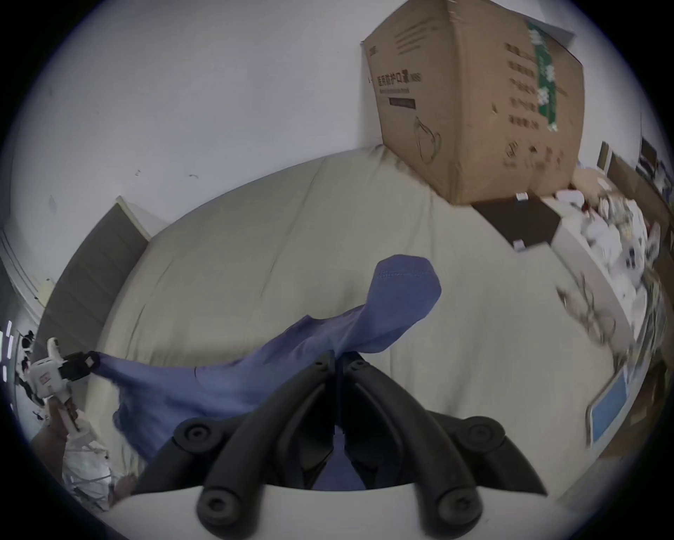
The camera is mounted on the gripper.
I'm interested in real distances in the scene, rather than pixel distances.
distance from the spot at (497, 306) to the spot at (480, 315) is roughly 34mm
Of the spot at (497, 306) and the spot at (172, 238), the more distant from the viewpoint is the spot at (172, 238).
Measured from the camera, the farther of the spot at (316, 187) and the spot at (480, 315) is the spot at (316, 187).
